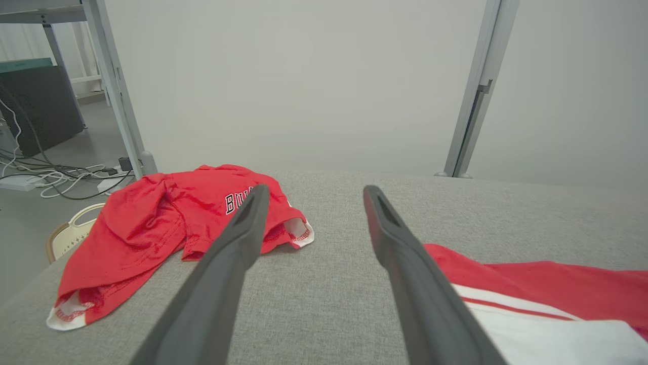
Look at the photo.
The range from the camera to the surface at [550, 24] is fifty-three centimetres.
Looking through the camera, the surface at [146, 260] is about twenty-four centimetres away.
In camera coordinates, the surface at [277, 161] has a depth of seventy-eight centimetres.
